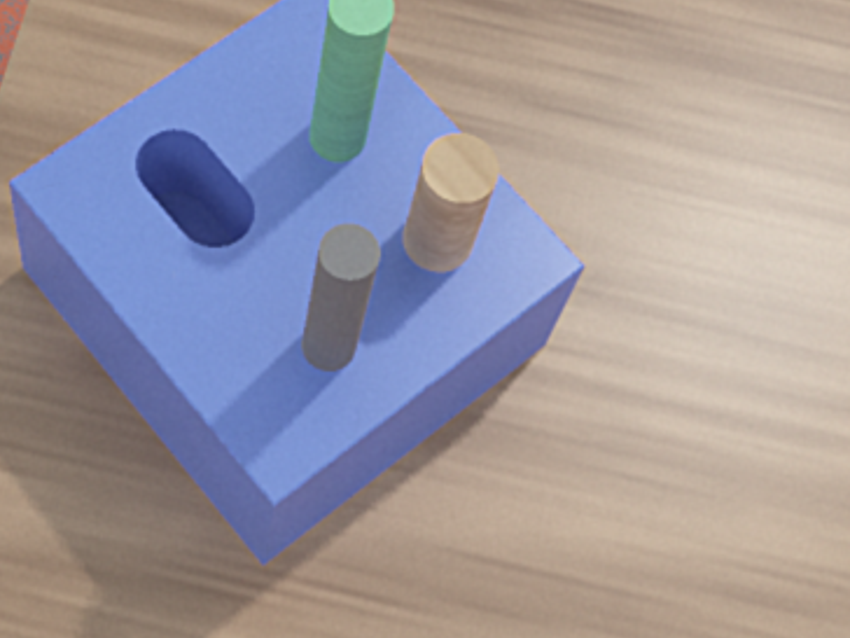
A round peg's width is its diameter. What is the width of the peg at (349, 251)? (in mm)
12

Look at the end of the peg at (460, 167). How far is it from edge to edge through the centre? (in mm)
16

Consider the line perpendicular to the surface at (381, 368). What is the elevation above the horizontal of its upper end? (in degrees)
90

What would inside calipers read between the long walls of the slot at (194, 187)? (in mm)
18

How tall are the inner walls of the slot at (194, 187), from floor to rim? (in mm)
33

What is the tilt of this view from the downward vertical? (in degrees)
23

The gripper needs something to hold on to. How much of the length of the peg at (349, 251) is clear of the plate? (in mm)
51

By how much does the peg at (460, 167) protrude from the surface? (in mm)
36

